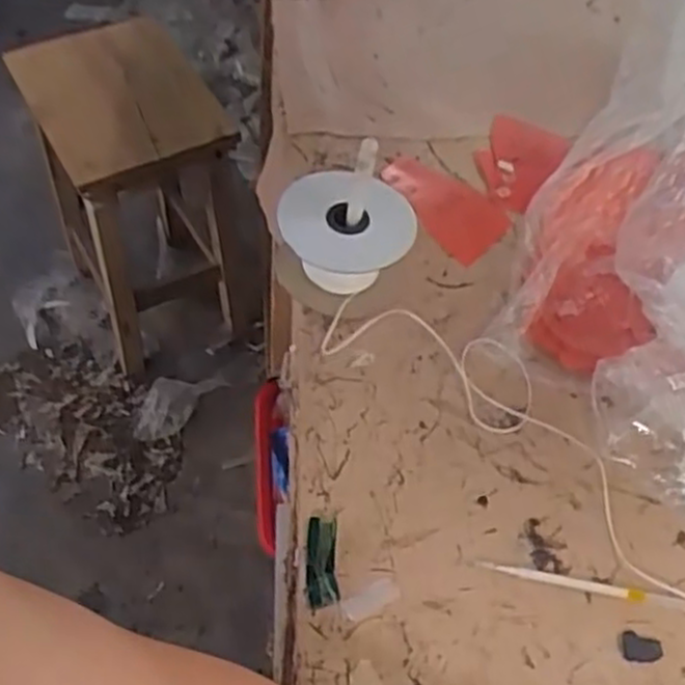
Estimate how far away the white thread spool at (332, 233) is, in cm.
57.1
